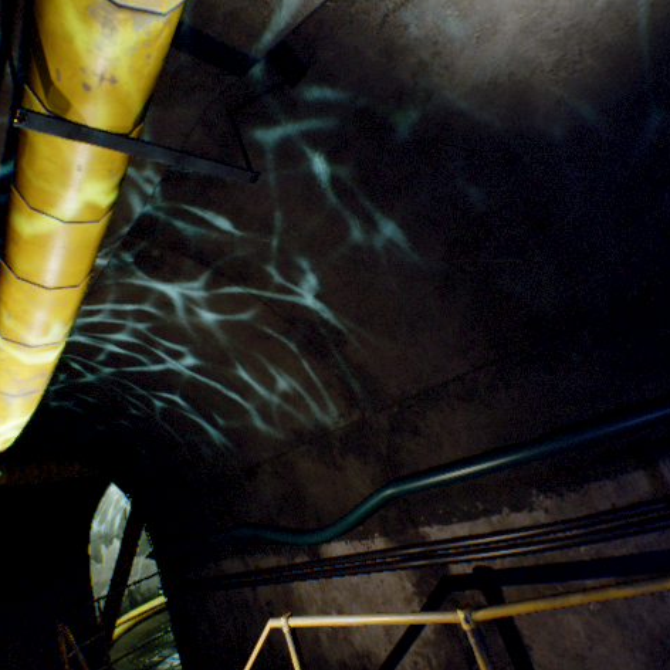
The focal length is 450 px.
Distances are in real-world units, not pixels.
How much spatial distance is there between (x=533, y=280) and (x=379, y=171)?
3.94 feet

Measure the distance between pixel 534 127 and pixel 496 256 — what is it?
0.76m

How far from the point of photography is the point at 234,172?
2158 mm

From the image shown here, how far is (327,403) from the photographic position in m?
4.07

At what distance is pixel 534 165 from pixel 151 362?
3815 millimetres

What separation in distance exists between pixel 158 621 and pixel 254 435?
13.3m

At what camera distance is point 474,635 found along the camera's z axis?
1.89 metres

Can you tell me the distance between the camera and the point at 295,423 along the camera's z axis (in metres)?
4.38

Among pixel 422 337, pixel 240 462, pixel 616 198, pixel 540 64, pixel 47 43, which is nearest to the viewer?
pixel 47 43

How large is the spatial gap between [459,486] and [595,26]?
2910 millimetres

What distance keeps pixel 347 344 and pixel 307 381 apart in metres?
0.63

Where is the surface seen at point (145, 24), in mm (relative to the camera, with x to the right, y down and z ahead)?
(-609, -992, 1416)

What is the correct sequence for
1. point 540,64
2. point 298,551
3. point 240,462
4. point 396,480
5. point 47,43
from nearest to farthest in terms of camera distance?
point 47,43, point 540,64, point 396,480, point 298,551, point 240,462

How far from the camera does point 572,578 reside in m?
2.96

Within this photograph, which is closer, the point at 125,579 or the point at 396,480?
the point at 396,480

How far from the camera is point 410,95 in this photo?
8.02 ft

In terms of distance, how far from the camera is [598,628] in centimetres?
288

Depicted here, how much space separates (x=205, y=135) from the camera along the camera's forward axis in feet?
8.08

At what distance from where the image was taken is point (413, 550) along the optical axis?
3639 millimetres

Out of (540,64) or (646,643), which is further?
(646,643)

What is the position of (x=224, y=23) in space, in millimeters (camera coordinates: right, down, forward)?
(-456, -1283, 1836)

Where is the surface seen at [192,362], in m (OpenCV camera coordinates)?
(-1.43, 0.28, 4.47)
